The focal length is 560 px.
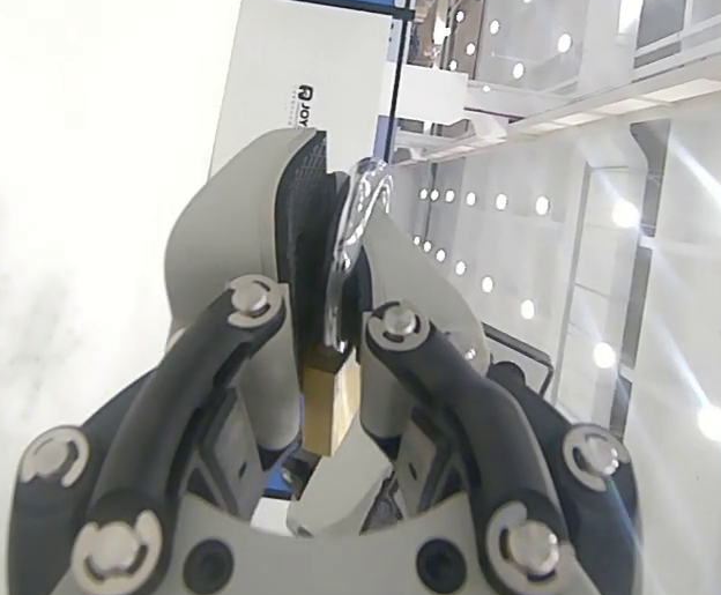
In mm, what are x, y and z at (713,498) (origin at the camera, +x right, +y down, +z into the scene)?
(3812, 2158, 6443)

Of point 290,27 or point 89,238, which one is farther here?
point 290,27

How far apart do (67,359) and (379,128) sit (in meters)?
2.937

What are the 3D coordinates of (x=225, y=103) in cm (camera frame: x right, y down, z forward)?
(-78.9, -112.4, 307.7)

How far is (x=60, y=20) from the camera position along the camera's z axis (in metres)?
0.249

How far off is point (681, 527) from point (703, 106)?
15.963 ft

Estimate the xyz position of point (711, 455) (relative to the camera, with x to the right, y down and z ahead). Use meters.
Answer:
(3.832, 1.718, 6.463)

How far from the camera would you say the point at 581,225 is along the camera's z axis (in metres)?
7.578

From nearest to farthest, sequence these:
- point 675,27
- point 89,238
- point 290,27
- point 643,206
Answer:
point 89,238 < point 290,27 < point 675,27 < point 643,206

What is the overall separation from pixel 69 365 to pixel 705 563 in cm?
776.9

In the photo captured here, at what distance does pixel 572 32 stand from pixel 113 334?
335.41 inches

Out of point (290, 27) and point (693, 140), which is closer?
point (290, 27)

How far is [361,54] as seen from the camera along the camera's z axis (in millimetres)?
3013

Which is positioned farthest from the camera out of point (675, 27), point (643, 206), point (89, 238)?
point (643, 206)

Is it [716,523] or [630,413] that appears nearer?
[716,523]

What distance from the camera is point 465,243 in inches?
322.90

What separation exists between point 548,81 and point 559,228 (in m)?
2.152

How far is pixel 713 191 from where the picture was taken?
20.998 ft

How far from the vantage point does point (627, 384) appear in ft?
24.168

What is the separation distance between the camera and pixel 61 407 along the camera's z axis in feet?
1.256

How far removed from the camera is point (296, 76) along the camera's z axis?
119.64 inches

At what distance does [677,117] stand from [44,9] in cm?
799.2

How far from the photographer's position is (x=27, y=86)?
23.7cm
